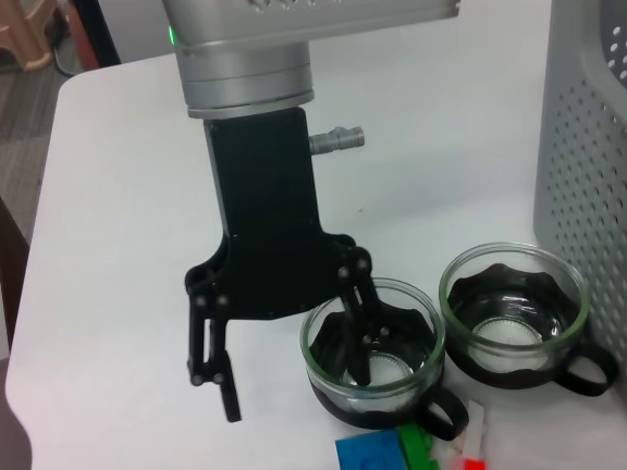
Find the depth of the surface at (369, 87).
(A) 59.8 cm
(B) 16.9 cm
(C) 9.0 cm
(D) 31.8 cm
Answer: A
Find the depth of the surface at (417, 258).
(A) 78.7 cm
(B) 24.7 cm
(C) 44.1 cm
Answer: C
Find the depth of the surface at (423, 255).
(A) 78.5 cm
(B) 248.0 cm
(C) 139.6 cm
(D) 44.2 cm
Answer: D
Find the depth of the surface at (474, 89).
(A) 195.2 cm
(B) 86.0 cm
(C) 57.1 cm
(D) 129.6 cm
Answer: C
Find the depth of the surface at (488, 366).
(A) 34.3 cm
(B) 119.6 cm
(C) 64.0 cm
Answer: A
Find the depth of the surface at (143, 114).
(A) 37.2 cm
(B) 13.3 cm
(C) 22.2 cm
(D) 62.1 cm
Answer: D
